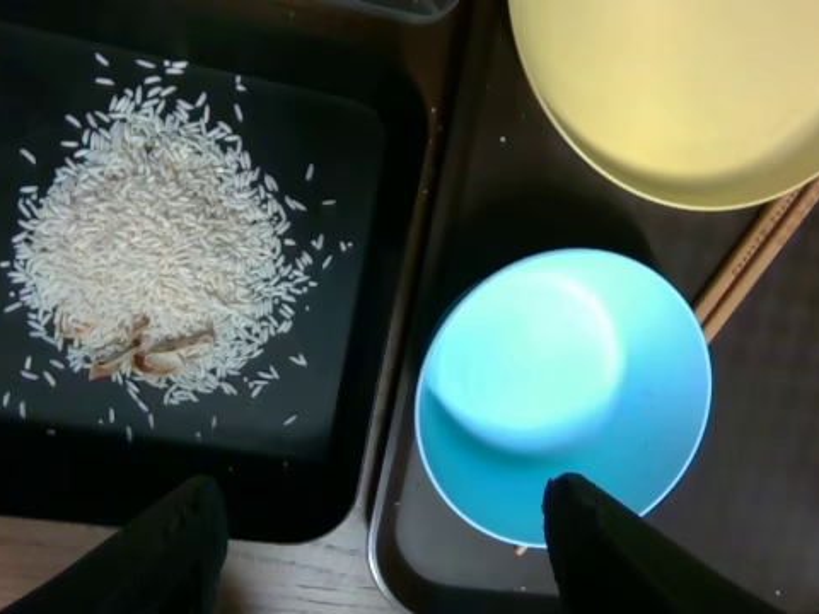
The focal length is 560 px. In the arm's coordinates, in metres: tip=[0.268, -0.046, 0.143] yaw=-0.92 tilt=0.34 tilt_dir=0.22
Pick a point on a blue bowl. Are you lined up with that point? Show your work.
Blue bowl: at (565, 389)
Where the gripper would land: (328, 335)
Gap right in the picture ≈ 0.111 m
Gap up in the picture ≈ -0.028 m
Picture right, in the arm's axes = (cos(yaw), sin(yaw)) = (cos(-0.92), sin(-0.92)) = (0.606, -0.796)
Picture up, in the arm's axes = (-sin(yaw), cos(yaw)) = (0.796, 0.606)
Move = gap right * picture right + gap up * picture up = 0.111 * (0.606, -0.796) + (-0.028) * (0.796, 0.606) = (0.045, -0.105) m
Target = tip + move = (0.268, -0.046) + (0.045, -0.105) = (0.313, -0.151) m
Distance to move = sqrt(0.045^2 + (-0.105)^2) = 0.114 m
Lined up (within 0.02 m)? 0.114 >= 0.02, so no
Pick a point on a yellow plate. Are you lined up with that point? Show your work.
Yellow plate: at (712, 96)
Where the gripper would land: (328, 335)
Gap right in the picture ≈ 0.172 m
Gap up in the picture ≈ 0.107 m
Picture right, in the arm's axes = (cos(yaw), sin(yaw)) = (cos(-0.92), sin(-0.92)) = (0.606, -0.796)
Picture up, in the arm's axes = (-sin(yaw), cos(yaw)) = (0.796, 0.606)
Move = gap right * picture right + gap up * picture up = 0.172 * (0.606, -0.796) + 0.107 * (0.796, 0.606) = (0.189, -0.072) m
Target = tip + move = (0.268, -0.046) + (0.189, -0.072) = (0.457, -0.118) m
Distance to move = sqrt(0.189^2 + (-0.072)^2) = 0.202 m
Lined up (within 0.02 m)? 0.202 >= 0.02, so no
